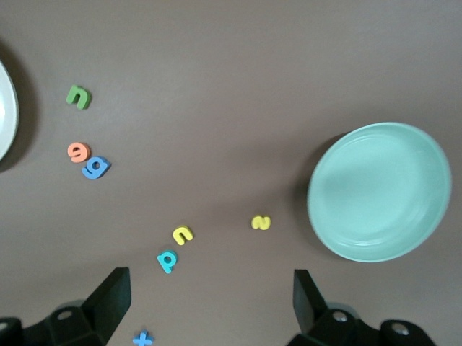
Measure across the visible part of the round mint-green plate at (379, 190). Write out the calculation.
Actual size ≈ 19.7 cm
Opposite edges: (379, 123), (379, 261)
Size in the image = 261 − 123 = 138 px
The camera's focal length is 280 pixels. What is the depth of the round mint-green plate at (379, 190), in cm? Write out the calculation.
Depth = focal length × actual size ÷ size in the image = 280 × 19.7 ÷ 138 = 40.0 cm
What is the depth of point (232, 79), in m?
0.364
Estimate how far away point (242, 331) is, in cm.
44.4
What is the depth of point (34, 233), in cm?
39.6
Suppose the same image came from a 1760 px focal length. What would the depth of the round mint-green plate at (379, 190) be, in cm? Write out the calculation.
Depth = focal length × actual size ÷ size in the image = 1760 × 19.7 ÷ 138 = 251.2 cm
